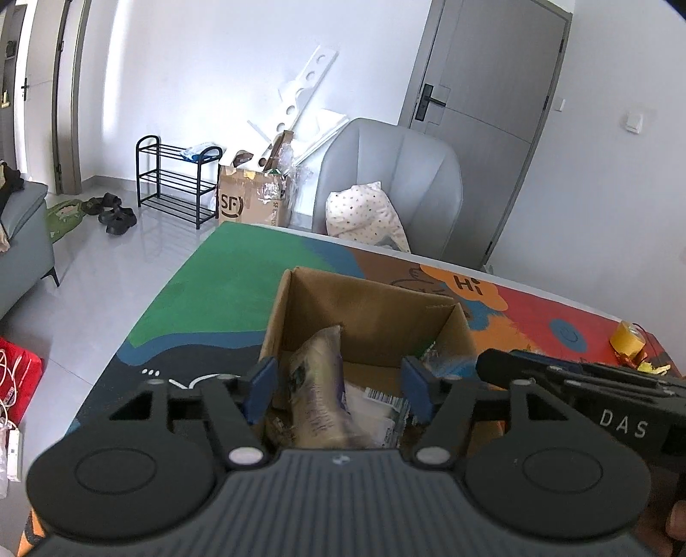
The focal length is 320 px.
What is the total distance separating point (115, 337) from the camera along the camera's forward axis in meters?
1.10

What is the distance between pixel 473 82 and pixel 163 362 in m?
2.01

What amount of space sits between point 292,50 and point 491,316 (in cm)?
184.4

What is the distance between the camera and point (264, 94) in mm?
1652

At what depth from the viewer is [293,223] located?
201.4cm

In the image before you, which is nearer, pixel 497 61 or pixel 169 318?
pixel 169 318

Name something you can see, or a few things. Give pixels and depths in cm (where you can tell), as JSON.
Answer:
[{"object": "grey chair", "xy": [390, 180], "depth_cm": 104.4}, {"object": "beige snack packet", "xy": [320, 386], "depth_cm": 22.4}, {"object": "yellow tape roll", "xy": [628, 339]}, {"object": "open cardboard box", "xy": [365, 309], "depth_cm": 28.5}]

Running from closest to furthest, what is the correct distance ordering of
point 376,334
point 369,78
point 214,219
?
point 376,334 → point 369,78 → point 214,219

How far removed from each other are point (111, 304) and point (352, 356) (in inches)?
55.95

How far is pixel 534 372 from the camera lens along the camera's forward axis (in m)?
0.12

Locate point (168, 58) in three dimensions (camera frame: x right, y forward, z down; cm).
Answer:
(-116.2, 151.1, -155.4)

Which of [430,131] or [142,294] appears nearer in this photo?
[142,294]

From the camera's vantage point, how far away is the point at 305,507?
45 millimetres

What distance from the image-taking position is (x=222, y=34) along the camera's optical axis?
1.43 m

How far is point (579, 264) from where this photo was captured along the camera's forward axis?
1137 millimetres

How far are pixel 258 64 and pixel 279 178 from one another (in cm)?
77.7

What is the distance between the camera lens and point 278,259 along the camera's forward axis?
46.4 cm

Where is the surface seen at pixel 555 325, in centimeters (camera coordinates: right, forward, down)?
(40.0, 49.2, 7.1)
